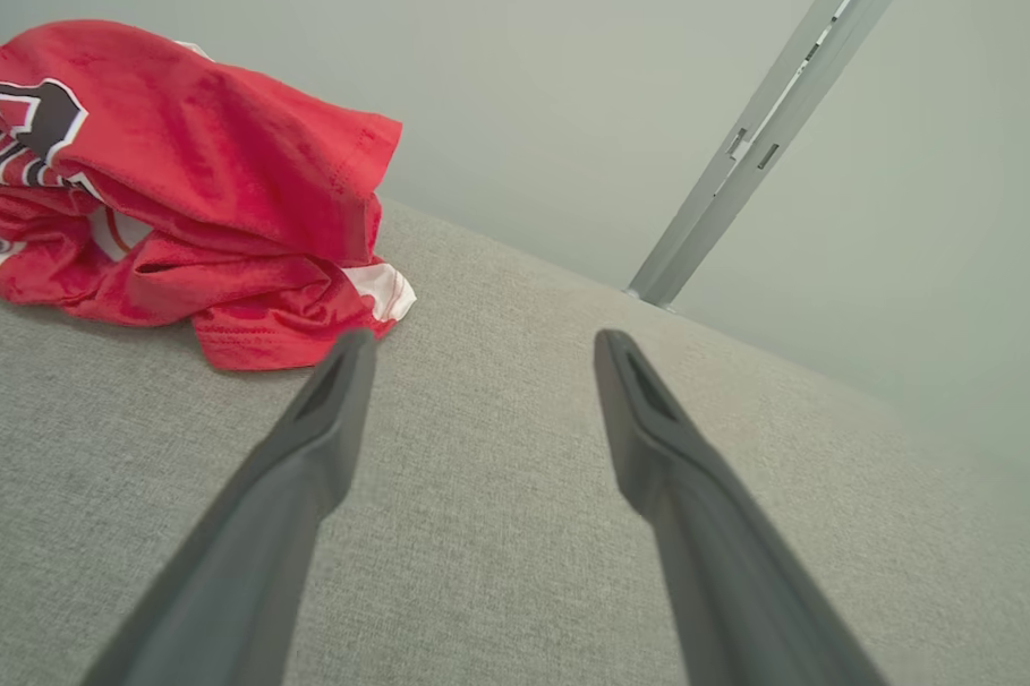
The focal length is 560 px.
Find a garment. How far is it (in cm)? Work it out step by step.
Pixel: (166, 179)
Endpoints: (123, 324), (208, 60)
Size in the image = √((208 - 123)² + (324 - 60)²) = 277 px
Real size ≈ 12.1 cm
Depth = focal length × real size / size in the image = 560 × 12.1 / 277 = 24.5 cm
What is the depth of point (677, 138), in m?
0.696
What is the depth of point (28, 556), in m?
0.178
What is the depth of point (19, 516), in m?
0.186
